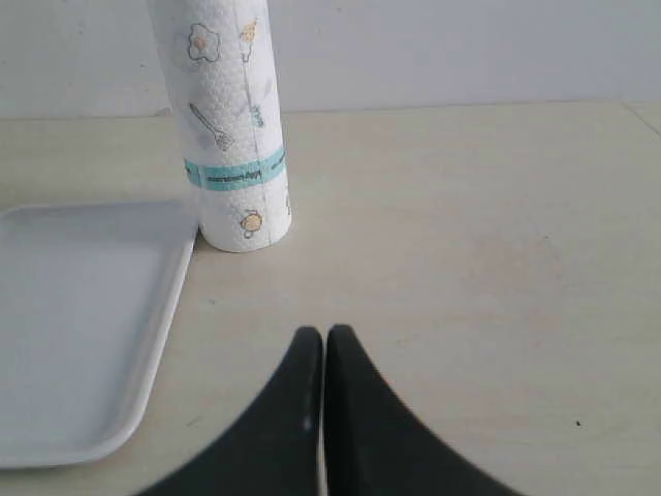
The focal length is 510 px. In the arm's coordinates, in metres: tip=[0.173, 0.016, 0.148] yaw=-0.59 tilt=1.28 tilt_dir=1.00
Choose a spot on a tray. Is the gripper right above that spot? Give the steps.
Tray: at (72, 331)
Going straight down, the gripper lands: below the picture
Offset right in the picture ~ -0.187 m
Offset up in the picture ~ 0.166 m
Picture right, in the arm's axes = (cos(yaw), sin(yaw)) = (cos(-0.59), sin(-0.59)) = (0.831, -0.556)
Picture up, in the arm's axes = (-sin(yaw), cos(yaw)) = (0.556, 0.831)
Move = offset right * picture right + offset up * picture up = -0.187 * (0.831, -0.556) + 0.166 * (0.556, 0.831) = (-0.063, 0.242) m
New position = tip + move = (0.173, 0.016) + (-0.063, 0.242) = (0.110, 0.258) m
Distance to move = sqrt((-0.063)**2 + 0.242**2) = 0.250 m
Lined up (within 0.02 m)? 0.250 >= 0.02, so no
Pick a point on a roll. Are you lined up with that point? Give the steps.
Roll: at (229, 124)
Going straight down, the gripper lands: below the picture
Offset right in the picture ~ -0.072 m
Offset up in the picture ~ 0.257 m
Picture right, in the arm's axes = (cos(yaw), sin(yaw)) = (cos(-0.59), sin(-0.59)) = (0.831, -0.556)
Picture up, in the arm's axes = (-sin(yaw), cos(yaw)) = (0.556, 0.831)
Move = offset right * picture right + offset up * picture up = -0.072 * (0.831, -0.556) + 0.257 * (0.556, 0.831) = (0.083, 0.254) m
New position = tip + move = (0.173, 0.016) + (0.083, 0.254) = (0.256, 0.270) m
Distance to move = sqrt(0.083**2 + 0.254**2) = 0.267 m
Lined up (within 0.02 m)? 0.267 >= 0.02, so no
